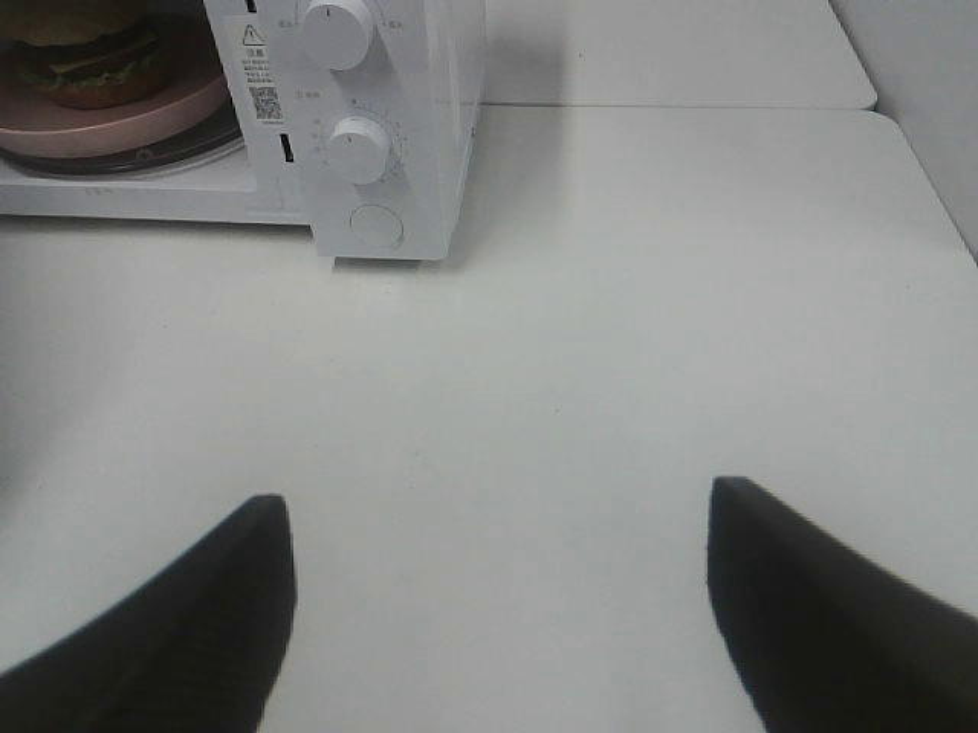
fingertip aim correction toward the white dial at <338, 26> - Left: 71 mm / up: 81 mm
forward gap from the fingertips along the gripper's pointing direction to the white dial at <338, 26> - 329 mm
